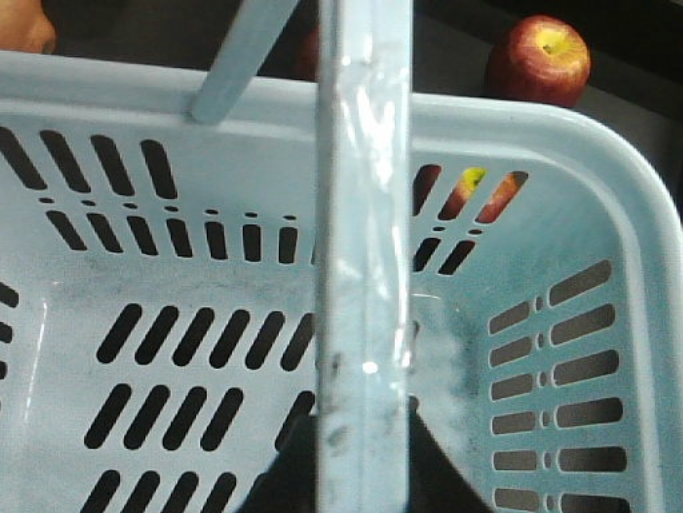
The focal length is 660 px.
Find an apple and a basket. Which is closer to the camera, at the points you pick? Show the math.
Apple: at (538, 63), depth ≈ 49.8 cm
Basket: at (131, 253), depth ≈ 33.0 cm
Compare the depths: 33.0 < 49.8
Answer: basket
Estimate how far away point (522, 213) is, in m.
0.264
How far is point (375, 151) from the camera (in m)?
0.096
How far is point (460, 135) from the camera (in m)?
0.229
